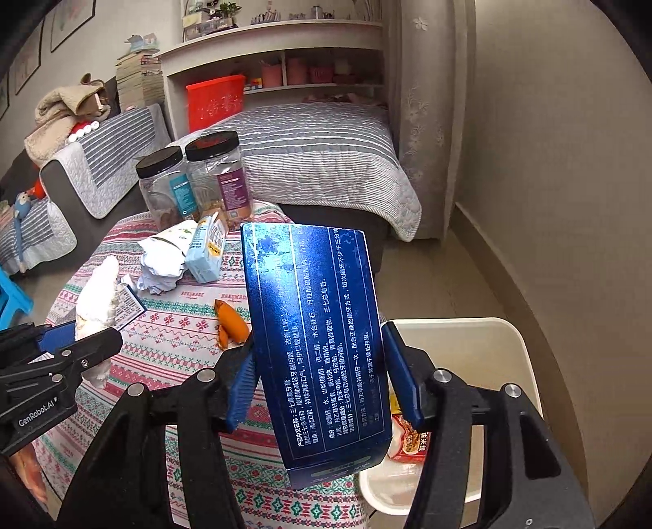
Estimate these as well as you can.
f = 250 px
- How far do you reckon the white bin @ 481,338 is from the spot at pixel 202,321 in inches? A rough figure will do. Format: JSON
- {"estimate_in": 15}
- Where in the image can you see the tall blue box? Format: JSON
- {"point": [318, 326]}
- What distance separates the spot at pixel 144,278 from the spot at pixel 207,251 in inches? A rough figure will do. Format: JSON
- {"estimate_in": 4}
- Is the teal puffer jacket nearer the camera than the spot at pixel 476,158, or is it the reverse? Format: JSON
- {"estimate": null}
- Tell me the distance from the viewpoint to the spot at pixel 192,110. I need it in inches. A rough figure will do. Format: JSON
- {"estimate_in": 23}
